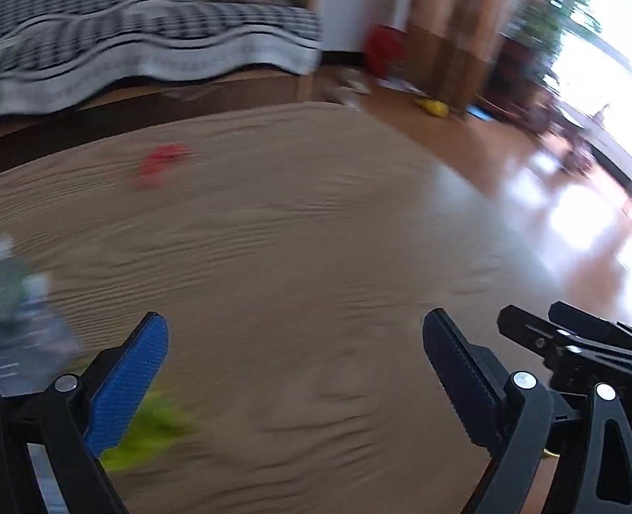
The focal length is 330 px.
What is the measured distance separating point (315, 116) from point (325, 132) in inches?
1.96

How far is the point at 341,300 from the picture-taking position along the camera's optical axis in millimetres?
271

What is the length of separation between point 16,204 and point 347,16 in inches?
84.29

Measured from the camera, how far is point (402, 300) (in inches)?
11.11

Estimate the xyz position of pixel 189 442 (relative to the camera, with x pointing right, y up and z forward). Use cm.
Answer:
(-7.7, -12.1, 17.7)

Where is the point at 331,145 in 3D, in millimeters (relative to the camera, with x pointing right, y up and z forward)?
(22, 148, 422)

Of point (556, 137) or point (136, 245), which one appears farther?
point (556, 137)

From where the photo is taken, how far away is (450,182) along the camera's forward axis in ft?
1.389

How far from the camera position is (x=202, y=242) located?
28.0cm

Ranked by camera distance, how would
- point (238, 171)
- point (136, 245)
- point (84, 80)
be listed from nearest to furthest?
1. point (136, 245)
2. point (238, 171)
3. point (84, 80)

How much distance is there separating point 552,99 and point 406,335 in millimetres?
2635

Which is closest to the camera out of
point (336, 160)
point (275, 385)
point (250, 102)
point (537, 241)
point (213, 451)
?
point (213, 451)

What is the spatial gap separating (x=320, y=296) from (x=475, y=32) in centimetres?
190.6

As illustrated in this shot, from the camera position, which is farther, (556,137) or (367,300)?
(556,137)

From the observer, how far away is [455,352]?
0.284ft

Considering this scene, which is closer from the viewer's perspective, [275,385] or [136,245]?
[275,385]

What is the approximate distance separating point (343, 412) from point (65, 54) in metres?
0.980

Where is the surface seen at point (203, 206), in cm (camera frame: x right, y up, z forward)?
(-10.9, 4.8, 30.7)

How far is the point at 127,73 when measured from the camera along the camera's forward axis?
0.687 m

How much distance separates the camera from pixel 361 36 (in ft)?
6.136

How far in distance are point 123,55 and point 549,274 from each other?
3.367 feet

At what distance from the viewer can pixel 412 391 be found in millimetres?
230

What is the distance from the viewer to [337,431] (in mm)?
201
